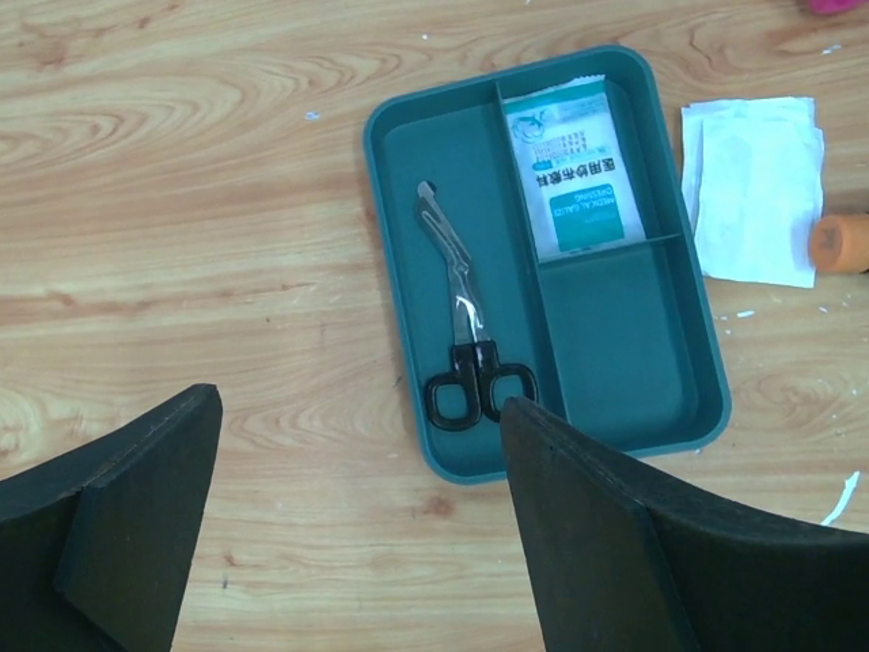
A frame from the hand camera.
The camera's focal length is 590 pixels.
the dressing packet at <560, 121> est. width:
5.6 cm
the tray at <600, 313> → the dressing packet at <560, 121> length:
11.1 cm
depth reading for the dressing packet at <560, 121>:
33.3 cm
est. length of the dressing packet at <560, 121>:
9.6 cm
